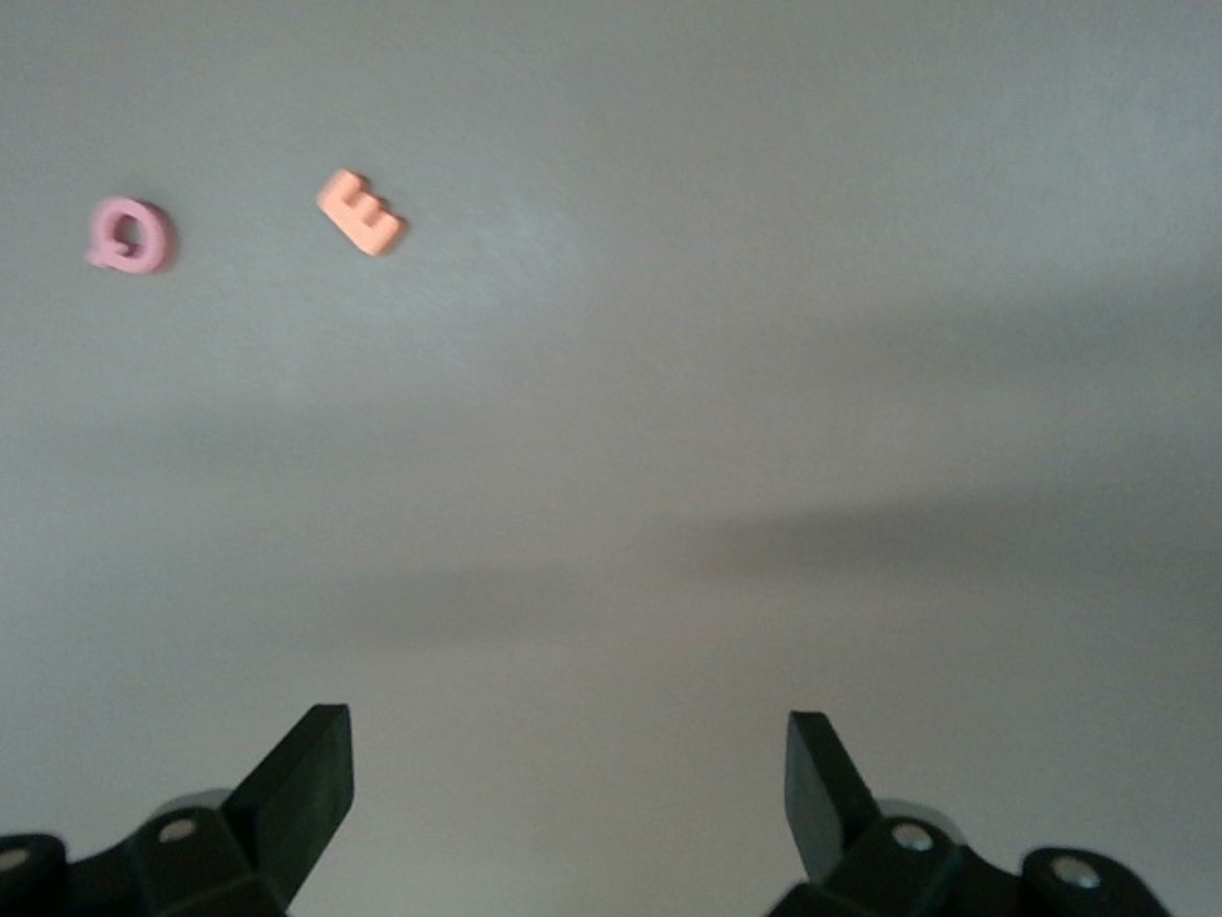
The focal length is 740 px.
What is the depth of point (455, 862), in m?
0.386
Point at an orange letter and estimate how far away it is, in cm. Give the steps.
Location: (359, 211)
Opposite edges: (330, 182), (392, 247)
Size in pixels = sqrt((392 - 330)^2 + (247 - 182)^2) = 90 px
True size: about 3.6 cm
Depth = focal length * true size / size in pixels = 740 * 3.6 / 90 = 29.6 cm
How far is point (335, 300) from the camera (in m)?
0.325
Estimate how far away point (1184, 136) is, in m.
0.265
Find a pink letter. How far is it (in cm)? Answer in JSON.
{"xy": [130, 235], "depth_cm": 33.1}
